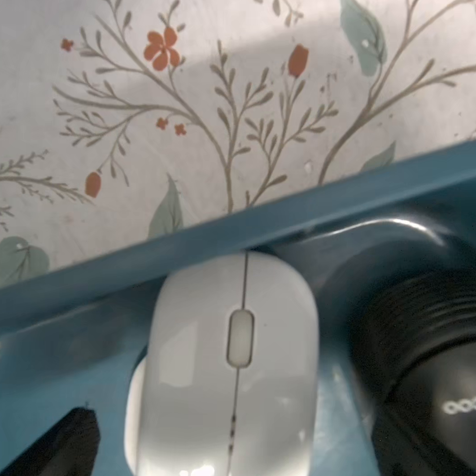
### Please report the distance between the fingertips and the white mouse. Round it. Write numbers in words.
One centimetre.

